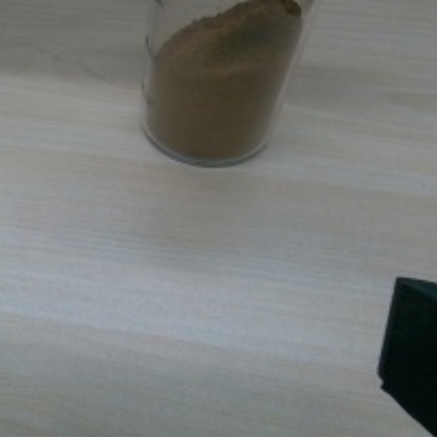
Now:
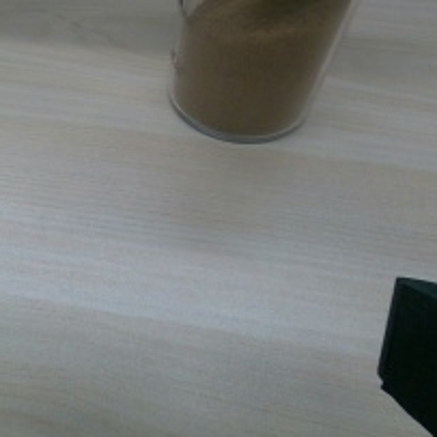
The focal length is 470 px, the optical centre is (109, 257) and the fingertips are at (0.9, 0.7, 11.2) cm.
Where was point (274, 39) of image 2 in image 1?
[229, 75]
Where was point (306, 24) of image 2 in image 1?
[258, 62]
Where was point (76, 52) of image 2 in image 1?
[56, 84]
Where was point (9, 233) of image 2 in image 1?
out of view
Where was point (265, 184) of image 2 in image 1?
[229, 204]
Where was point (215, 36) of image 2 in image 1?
[177, 72]
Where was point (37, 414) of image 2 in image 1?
[15, 419]
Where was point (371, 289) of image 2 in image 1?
[323, 300]
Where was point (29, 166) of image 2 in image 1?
[11, 191]
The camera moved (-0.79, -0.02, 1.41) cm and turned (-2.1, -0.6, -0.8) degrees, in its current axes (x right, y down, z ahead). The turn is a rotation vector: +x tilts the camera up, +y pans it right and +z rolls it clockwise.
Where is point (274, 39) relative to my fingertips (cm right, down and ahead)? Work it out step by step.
Same point in image 1: (229, 75)
Lens distortion: small
Corrected for the turn = (229, 75) rotated by (2.1, 0.6, 0.8) degrees = (239, 56)
Parallax in x = 239 − 274 = -35 px
Pixels from centre = 239 − 109 = 130 px
Depth = (focal length × move right − pixels from centre × move ahead) / parallax = (470 × (-0.79) − 130 × 1.41) / (-35) = (-371.3 − 183.3) / (-35) = -554.6 / (-35) = 15.8 cm
Right of the camera = (x − centre x) × depth / focal length = (274 − 109) × 15.8 / 470 = 5.5 cm
Down from the camera = (y − centre y) × depth / focal length = (39 − 257) × 15.8 / 470 = -7.3 cm
From the fingertips = (right, down, depth) − fingertips = (5.5, -7.3, 15.8) − (0.9, 0.7, 11.2) = (4.6, -8.0, 4.6) cm
Is that point where the fingertips would close? no
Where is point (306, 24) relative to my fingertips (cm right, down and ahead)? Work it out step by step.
Same point in image 1: (258, 62)
Lens distortion: small
Corrected for the turn = (258, 62) rotated by (2.1, 0.6, 0.8) degrees = (269, 43)
Parallax in x = 269 − 306 = -37 px
Pixels from centre = 269 − 109 = 160 px
Depth = (focal length × move right − pixels from centre × move ahead) / parallax = (470 × (-0.79) − 160 × 1.41) / (-37) = (-371.3 − 225.6) / (-37) = -596.9 / (-37) = 16.1 cm
Right of the camera = (x − centre x) × depth / focal length = (306 − 109) × 16.1 / 470 = 6.7 cm
Down from the camera = (y − centre y) × depth / focal length = (24 − 257) × 16.1 / 470 = -8.0 cm
From the fingertips = (right, down, depth) − fingertips = (6.7, -8.0, 16.1) − (0.9, 0.7, 11.2) = (5.8, -8.7, 4.9) cm
Is that point where the fingertips would close? no
